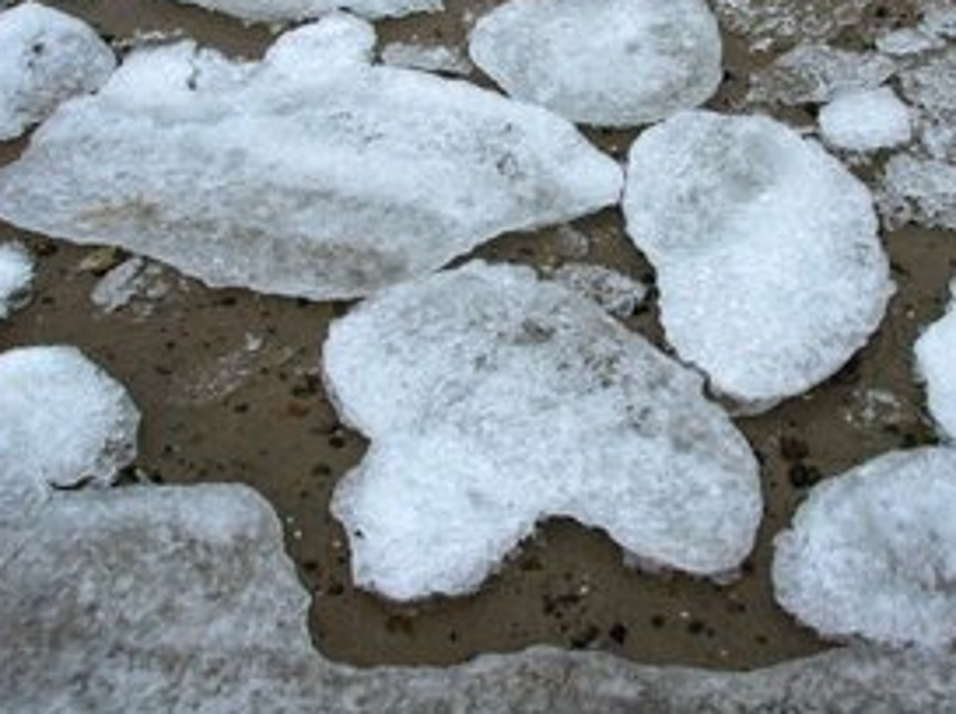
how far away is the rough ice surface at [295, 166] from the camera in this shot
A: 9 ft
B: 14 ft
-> A
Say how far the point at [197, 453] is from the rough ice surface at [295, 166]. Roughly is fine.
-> 2 ft.
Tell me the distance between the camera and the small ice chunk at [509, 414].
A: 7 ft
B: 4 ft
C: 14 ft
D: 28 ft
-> A
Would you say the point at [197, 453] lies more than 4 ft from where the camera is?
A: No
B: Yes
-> B
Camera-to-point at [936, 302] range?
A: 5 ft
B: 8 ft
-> B
